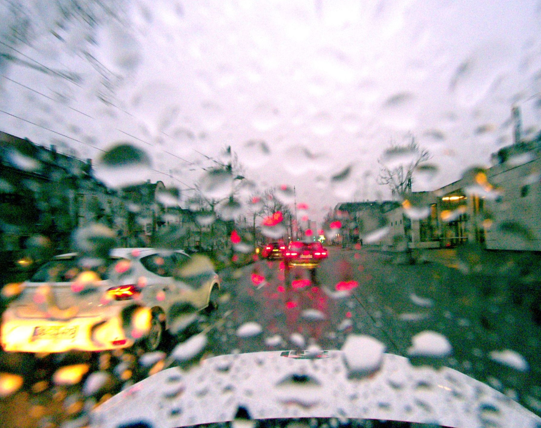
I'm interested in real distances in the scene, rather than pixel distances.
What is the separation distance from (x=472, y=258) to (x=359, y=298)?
36.4ft

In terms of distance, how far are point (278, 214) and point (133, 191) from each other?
41882mm

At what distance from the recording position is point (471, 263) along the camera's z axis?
1196 centimetres

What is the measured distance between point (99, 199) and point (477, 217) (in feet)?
190

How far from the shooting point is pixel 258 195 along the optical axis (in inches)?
1202

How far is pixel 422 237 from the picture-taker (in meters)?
26.8

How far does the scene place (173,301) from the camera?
186 inches

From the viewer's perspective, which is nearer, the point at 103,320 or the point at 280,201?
the point at 103,320

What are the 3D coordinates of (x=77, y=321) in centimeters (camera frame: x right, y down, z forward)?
(-208, 116, 333)

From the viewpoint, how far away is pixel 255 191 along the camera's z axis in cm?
3108

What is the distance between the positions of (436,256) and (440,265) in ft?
18.0

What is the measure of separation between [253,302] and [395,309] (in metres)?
3.47

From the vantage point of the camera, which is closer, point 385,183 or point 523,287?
point 523,287

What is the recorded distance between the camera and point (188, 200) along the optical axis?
46.1 meters

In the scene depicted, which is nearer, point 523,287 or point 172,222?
point 523,287

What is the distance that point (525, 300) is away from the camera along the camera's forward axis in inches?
211

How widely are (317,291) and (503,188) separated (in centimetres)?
1491

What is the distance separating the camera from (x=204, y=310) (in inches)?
231

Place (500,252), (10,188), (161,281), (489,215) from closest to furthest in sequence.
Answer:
(161,281)
(500,252)
(489,215)
(10,188)

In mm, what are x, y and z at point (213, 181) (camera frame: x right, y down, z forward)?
(-3363, -1877, 18477)

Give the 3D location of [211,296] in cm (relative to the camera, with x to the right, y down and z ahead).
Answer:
(-123, 173, 625)

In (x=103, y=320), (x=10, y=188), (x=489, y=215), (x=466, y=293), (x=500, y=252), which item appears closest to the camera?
(x=103, y=320)

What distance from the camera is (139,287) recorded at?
387 centimetres
